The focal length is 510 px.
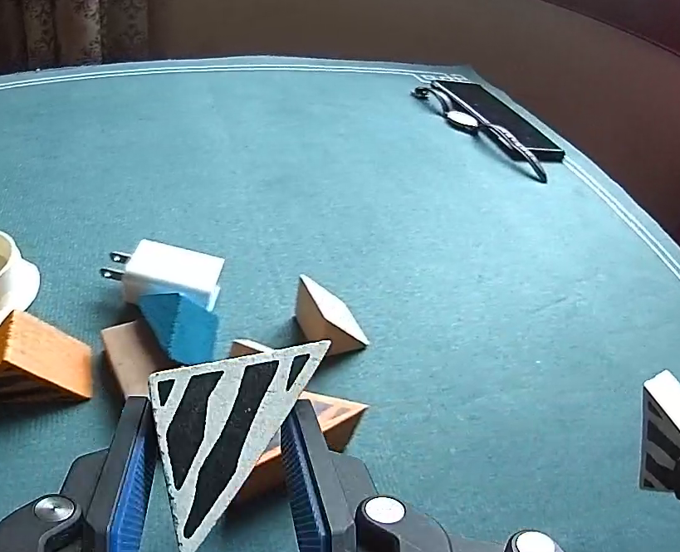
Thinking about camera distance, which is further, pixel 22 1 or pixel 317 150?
pixel 22 1

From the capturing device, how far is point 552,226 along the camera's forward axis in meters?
0.37

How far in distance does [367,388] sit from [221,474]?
13.8cm

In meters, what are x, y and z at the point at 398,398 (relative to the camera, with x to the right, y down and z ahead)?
(0.028, 0.054, 0.226)

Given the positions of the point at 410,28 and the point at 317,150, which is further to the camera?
the point at 410,28

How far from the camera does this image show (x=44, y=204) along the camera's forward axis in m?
0.28

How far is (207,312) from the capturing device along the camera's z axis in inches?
8.51

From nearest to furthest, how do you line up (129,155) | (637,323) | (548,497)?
(548,497), (637,323), (129,155)

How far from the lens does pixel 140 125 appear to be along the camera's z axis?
0.38 metres

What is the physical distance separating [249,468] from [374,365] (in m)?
0.15

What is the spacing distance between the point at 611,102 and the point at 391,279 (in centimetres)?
67.2

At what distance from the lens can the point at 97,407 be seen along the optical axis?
7.42 inches

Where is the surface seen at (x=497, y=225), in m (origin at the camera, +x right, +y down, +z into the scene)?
(0.115, -0.035, 0.355)

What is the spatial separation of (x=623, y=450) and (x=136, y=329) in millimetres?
247

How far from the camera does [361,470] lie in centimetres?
9.7

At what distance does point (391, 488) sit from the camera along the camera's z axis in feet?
0.63

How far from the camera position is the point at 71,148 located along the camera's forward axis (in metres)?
0.34

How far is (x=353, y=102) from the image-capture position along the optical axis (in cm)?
47.8

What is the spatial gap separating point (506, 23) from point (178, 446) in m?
0.80

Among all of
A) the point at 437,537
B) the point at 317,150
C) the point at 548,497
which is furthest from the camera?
the point at 317,150

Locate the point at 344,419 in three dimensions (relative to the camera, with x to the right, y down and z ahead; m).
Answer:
(0.003, 0.051, 0.178)

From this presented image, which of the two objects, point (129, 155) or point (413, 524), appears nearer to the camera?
point (413, 524)

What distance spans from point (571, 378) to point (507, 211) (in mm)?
156
